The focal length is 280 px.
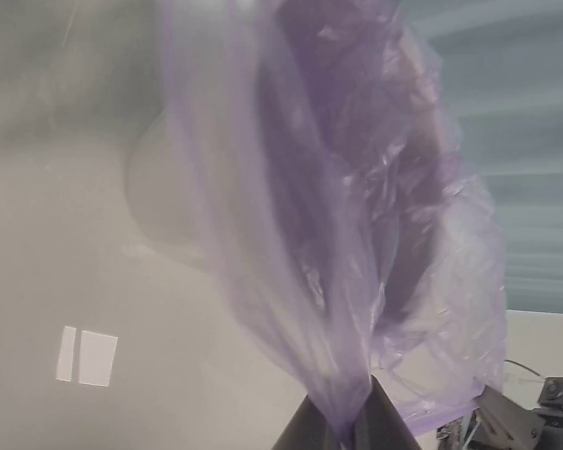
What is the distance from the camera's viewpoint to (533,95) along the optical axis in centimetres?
27.6

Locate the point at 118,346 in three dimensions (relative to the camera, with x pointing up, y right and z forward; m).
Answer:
(-0.120, -0.171, 0.262)

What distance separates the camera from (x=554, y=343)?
59.32 inches

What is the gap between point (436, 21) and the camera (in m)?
0.331

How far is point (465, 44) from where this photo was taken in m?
0.321

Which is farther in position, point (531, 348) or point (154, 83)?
point (531, 348)

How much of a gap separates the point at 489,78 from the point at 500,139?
0.187 meters

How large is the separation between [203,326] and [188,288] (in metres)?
0.050

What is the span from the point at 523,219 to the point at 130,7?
100.2 centimetres

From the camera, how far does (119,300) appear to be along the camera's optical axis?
269 mm

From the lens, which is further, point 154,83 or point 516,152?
point 516,152

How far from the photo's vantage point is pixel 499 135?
0.437 meters

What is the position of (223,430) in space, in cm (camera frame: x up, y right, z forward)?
(-27.4, -9.0, 33.0)

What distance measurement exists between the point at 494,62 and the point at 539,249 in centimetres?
85.5

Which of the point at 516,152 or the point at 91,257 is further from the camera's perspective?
the point at 516,152

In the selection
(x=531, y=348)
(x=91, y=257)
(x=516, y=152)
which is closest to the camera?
(x=91, y=257)

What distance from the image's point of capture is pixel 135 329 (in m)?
0.276

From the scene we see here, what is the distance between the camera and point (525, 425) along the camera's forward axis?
11.7 cm

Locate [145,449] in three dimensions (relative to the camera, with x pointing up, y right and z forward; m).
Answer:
(-0.251, -0.168, 0.259)

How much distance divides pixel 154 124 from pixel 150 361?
0.832 ft

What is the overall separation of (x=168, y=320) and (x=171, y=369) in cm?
5.7

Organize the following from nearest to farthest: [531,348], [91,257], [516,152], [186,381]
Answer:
[91,257], [186,381], [516,152], [531,348]

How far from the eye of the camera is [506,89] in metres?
0.301
